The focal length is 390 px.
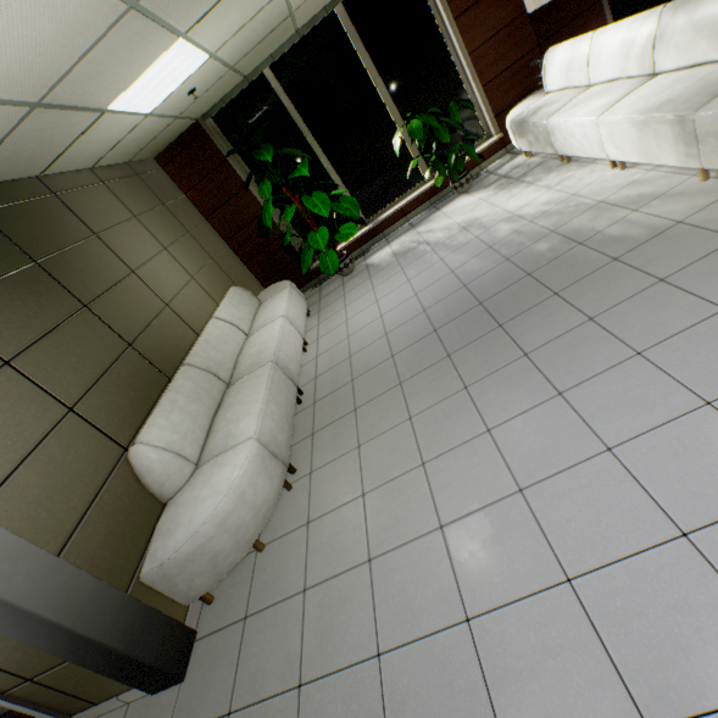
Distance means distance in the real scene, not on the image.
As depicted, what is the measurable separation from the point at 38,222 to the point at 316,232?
3842 mm

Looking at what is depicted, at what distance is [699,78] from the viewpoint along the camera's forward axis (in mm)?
3103

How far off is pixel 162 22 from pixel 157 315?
262 centimetres

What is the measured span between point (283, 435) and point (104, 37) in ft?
10.5

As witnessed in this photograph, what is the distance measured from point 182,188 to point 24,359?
494cm

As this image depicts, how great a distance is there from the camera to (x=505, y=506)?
216 cm

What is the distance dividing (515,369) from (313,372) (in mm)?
2588

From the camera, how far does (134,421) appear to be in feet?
10.9

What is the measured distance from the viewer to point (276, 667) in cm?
225

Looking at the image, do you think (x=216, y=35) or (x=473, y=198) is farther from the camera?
(x=473, y=198)

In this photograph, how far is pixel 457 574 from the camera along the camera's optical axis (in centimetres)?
204

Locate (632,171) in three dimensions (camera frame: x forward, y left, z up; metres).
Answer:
(3.94, -2.75, 1.89)

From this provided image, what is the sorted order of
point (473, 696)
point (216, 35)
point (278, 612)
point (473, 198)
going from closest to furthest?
point (473, 696), point (278, 612), point (216, 35), point (473, 198)

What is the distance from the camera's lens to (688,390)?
2.05 m

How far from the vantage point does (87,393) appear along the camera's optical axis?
307 centimetres

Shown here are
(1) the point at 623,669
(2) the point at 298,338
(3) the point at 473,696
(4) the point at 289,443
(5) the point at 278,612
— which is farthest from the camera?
(2) the point at 298,338

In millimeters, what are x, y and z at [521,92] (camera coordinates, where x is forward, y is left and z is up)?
(6314, -2632, 4341)

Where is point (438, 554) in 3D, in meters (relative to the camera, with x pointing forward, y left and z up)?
(2.19, -0.44, -1.08)

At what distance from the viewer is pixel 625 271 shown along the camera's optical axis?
2.95 meters

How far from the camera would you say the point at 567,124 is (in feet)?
14.4

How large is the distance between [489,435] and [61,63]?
3739 millimetres

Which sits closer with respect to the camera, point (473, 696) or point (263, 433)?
point (473, 696)

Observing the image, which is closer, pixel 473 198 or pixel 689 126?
pixel 689 126
